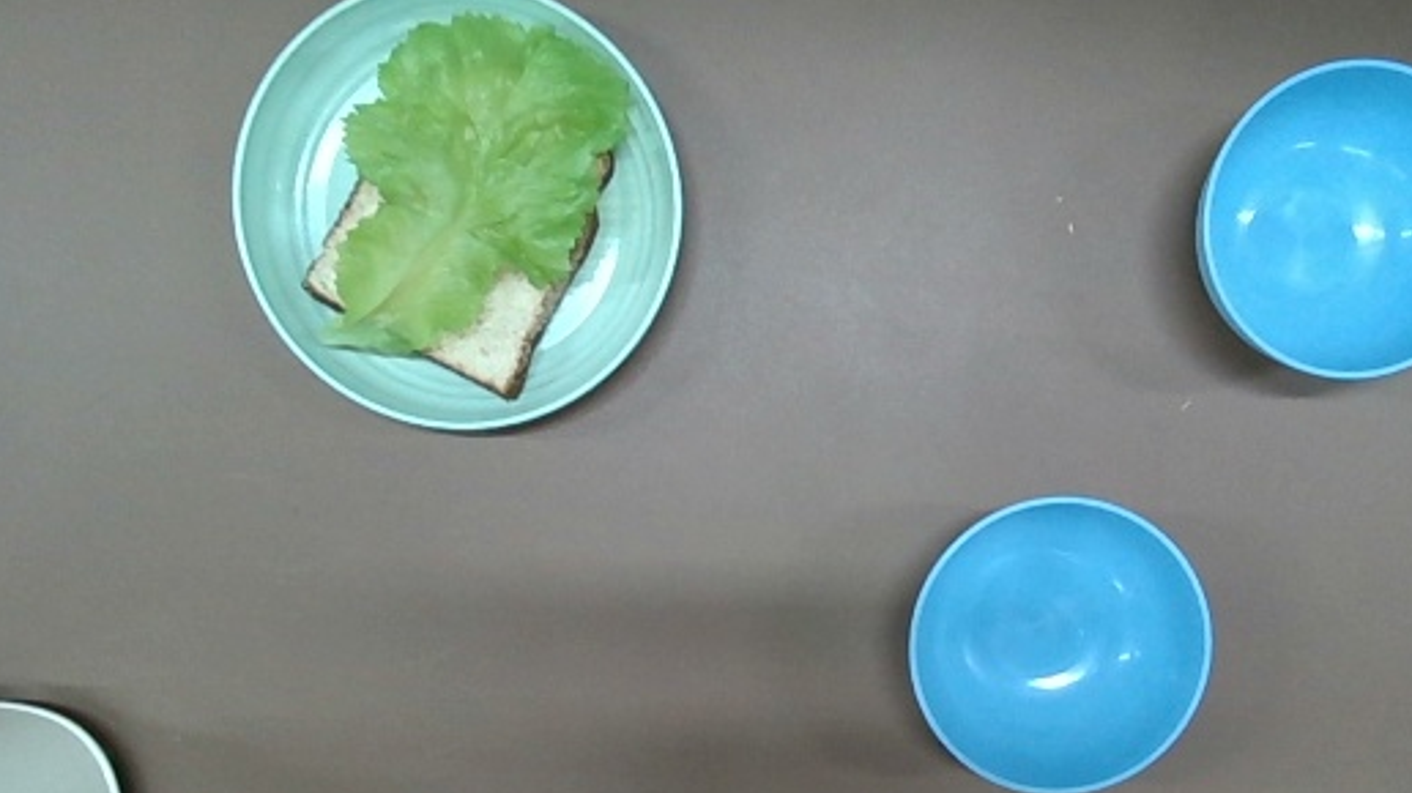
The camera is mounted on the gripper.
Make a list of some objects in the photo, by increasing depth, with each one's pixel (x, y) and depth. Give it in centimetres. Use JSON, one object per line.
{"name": "green lettuce leaf", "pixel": [482, 140], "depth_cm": 46.9}
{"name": "bread slice", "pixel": [496, 351], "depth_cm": 48.7}

